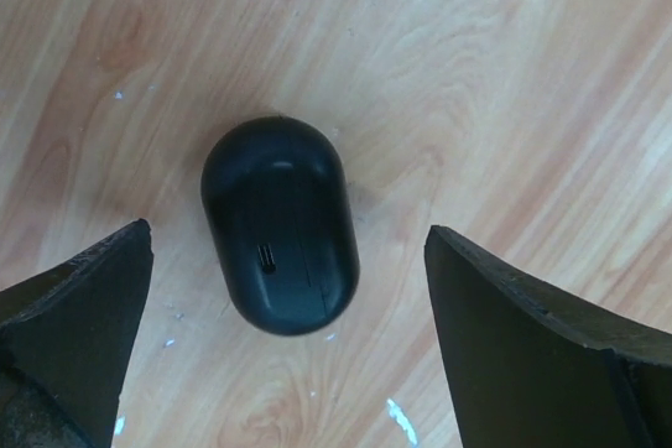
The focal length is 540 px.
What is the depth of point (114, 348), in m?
0.117
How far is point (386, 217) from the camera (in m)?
0.173
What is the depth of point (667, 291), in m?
0.207
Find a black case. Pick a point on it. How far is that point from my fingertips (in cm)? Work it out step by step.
Where the fingertips would meet: pixel (287, 236), depth ≈ 14.9 cm
Black case: pixel (280, 224), depth ≈ 14.2 cm
Forward = object depth - fingertip depth = 14.2 - 14.9 = -0.7 cm
Right of the fingertips ≈ -0.2 cm
Down from the fingertips ≈ -0.4 cm
Distance = sqrt(forward^2 + right^2 + down^2) = sqrt((-0.7)^2 + (-0.2)^2 + (-0.4)^2) = 0.8 cm
